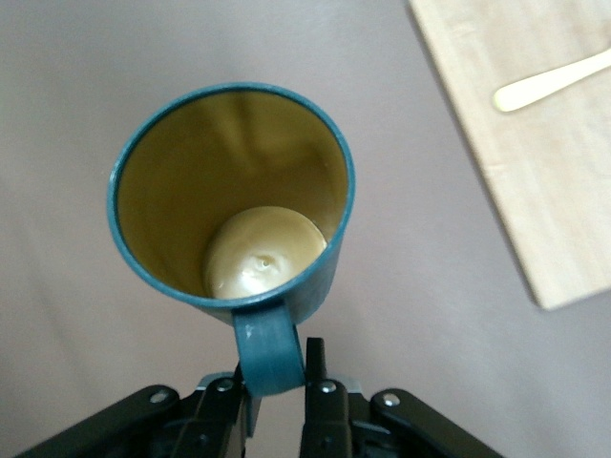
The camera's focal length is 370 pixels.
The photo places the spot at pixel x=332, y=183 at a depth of 149 millimetres.
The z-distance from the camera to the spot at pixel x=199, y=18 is 382 millimetres.
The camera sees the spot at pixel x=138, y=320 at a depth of 413 millimetres.
